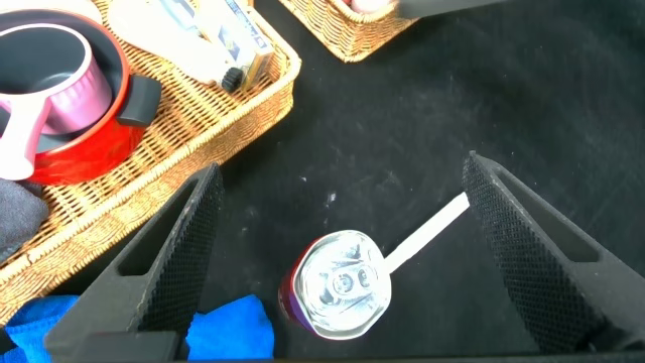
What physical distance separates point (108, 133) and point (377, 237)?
262 mm

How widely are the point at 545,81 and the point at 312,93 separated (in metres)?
0.336

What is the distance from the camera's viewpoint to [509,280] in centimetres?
9.8

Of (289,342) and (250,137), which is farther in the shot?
(250,137)

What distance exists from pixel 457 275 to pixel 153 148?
1.094ft

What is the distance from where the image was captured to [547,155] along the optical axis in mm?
408

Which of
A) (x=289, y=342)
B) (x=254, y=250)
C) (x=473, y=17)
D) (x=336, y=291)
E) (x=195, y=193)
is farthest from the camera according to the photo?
(x=473, y=17)

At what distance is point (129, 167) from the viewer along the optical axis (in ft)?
1.022

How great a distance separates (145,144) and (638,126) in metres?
0.632

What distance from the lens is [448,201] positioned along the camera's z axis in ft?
1.193

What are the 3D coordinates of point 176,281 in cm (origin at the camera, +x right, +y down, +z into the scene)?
(-3.5, 2.5, 8.0)

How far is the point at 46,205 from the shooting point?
285 mm

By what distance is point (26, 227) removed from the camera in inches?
10.33

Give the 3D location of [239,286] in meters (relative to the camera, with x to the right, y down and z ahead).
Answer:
(-0.070, 0.098, 0.298)

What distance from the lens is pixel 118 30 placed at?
329 millimetres

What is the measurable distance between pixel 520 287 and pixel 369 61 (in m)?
0.374

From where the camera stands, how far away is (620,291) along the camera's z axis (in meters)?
0.069

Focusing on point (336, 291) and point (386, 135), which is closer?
point (336, 291)

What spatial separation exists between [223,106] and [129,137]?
10.0 centimetres

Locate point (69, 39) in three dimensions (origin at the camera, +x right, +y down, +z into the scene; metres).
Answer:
(-0.220, -0.125, 0.288)

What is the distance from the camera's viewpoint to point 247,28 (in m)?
0.314

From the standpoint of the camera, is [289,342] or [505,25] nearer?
[289,342]

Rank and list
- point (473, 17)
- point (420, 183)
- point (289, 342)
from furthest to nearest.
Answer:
1. point (473, 17)
2. point (420, 183)
3. point (289, 342)
